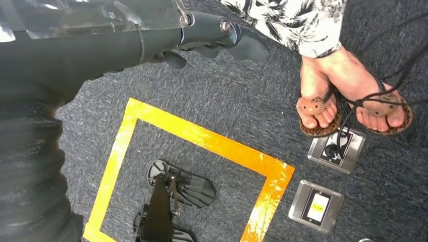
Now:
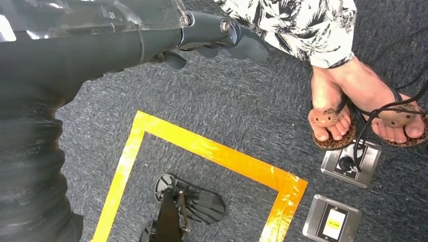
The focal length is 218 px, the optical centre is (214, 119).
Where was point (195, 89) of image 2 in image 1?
[187, 77]
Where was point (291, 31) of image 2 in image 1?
[280, 20]
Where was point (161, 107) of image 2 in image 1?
[153, 94]
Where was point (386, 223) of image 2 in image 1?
[366, 206]
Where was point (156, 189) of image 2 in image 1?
[148, 175]
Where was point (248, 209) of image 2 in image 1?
[237, 194]
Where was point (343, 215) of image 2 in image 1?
[327, 199]
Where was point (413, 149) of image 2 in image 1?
[395, 137]
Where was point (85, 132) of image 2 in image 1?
[78, 119]
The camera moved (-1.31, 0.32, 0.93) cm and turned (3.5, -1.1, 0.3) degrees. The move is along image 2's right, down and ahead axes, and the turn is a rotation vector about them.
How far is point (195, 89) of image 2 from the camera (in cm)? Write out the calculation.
Match in image 1: (187, 77)
Lens distortion: small
Without the rotation = (187, 77) rotated by (-3.5, 1.1, -0.3) degrees = (191, 91)
Parallax in x = 191 - 195 = -4 px, too small to triangulate
Estimated depth: about 63.9 cm
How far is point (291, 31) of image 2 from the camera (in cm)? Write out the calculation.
Match in image 1: (280, 20)
Lens distortion: small
Without the rotation = (280, 20) rotated by (-3.5, 1.1, -0.3) degrees = (282, 35)
Parallax in x = 282 - 291 = -9 px, too small to triangulate
Estimated depth: about 37.6 cm
